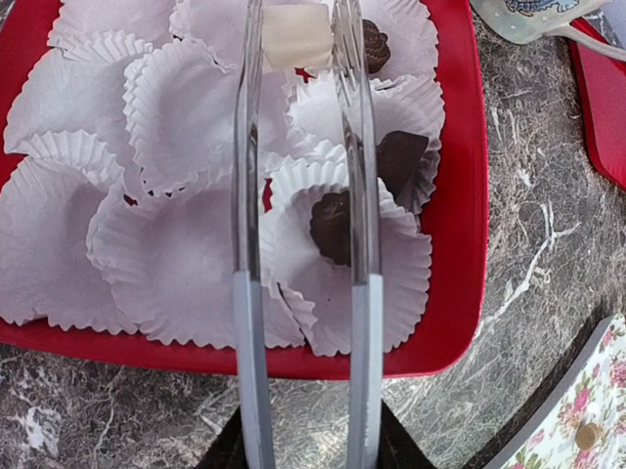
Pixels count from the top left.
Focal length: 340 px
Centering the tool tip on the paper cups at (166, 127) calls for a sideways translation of 54 millimetres to the left.
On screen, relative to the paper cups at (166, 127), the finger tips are lower.
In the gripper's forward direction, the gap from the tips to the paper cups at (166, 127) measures 57 millimetres.
